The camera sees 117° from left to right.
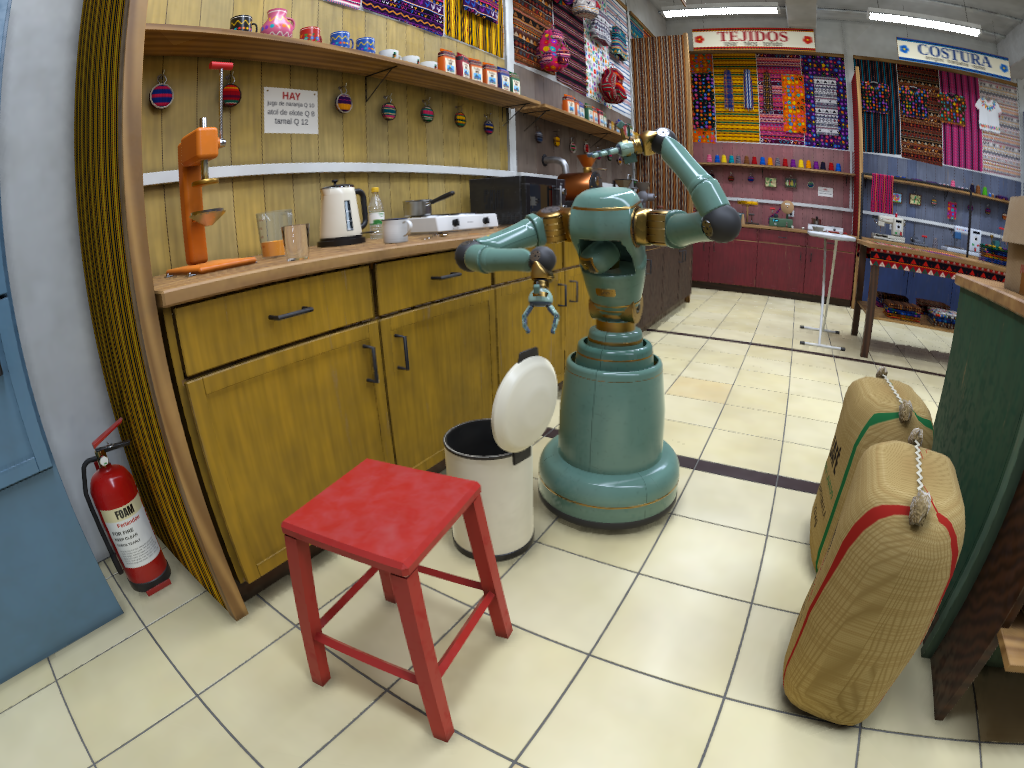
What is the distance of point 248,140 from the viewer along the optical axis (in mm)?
1502

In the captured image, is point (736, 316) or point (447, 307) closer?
point (447, 307)

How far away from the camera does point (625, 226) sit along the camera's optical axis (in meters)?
1.233

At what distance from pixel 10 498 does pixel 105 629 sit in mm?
467

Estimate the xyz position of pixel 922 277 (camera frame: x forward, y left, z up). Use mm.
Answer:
(4326, -4732, 1228)

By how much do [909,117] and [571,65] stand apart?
15.140 feet

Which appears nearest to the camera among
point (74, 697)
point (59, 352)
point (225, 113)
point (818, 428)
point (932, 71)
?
point (74, 697)

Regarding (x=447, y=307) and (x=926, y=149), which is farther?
(x=926, y=149)

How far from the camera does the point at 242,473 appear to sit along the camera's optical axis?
3.507 ft

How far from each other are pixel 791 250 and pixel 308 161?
17.629 feet

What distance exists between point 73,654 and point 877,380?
92.66 inches

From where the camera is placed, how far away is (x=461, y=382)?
5.861 ft

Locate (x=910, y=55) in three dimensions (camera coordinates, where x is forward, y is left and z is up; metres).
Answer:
(3.464, -4.459, 3.676)

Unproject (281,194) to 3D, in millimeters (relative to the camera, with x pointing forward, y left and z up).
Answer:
(1684, 882, 725)

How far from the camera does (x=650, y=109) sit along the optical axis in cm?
455.5

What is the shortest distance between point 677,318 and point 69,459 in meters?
4.371

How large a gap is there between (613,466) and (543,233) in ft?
2.335

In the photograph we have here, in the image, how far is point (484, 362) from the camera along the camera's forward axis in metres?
1.892

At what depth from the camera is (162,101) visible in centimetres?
115.0

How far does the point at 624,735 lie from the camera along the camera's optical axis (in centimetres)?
81.4

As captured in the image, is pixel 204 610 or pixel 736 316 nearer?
pixel 204 610

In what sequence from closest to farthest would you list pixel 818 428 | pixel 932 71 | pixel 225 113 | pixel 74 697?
pixel 74 697
pixel 225 113
pixel 818 428
pixel 932 71

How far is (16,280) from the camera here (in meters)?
0.911
